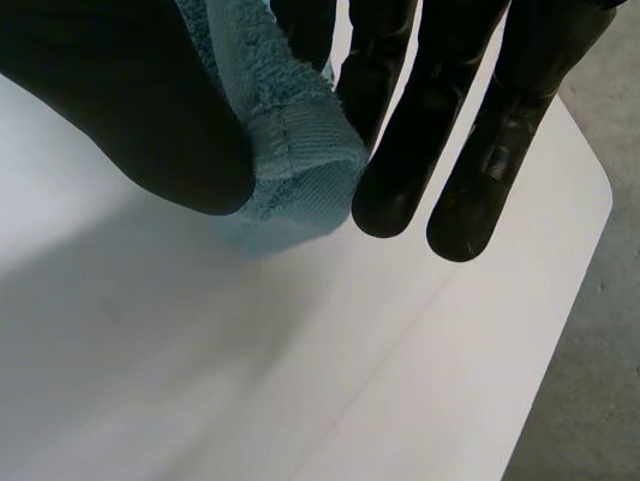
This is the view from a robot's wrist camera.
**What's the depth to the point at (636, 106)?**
61.0 cm

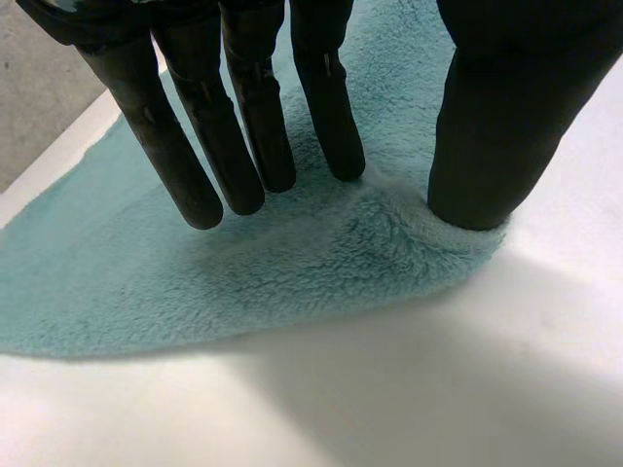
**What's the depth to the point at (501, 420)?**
9.7 cm

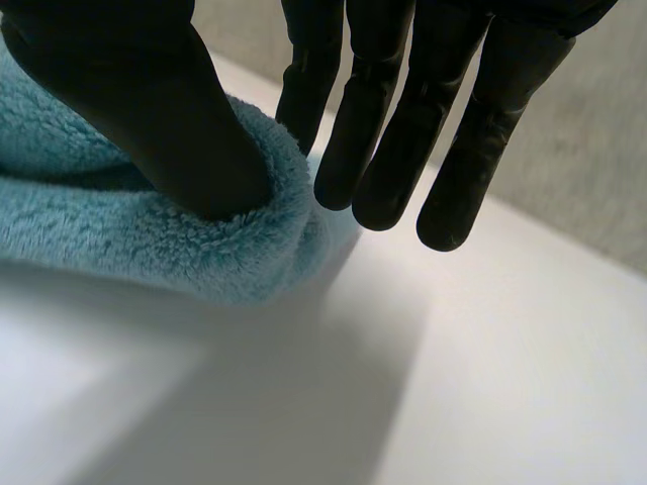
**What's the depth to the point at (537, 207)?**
59.3 cm

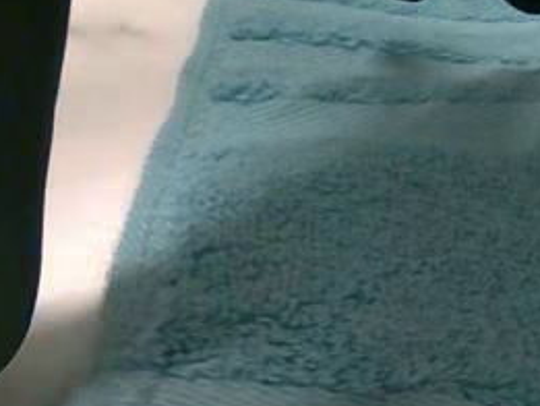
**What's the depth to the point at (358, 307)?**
14.4 cm

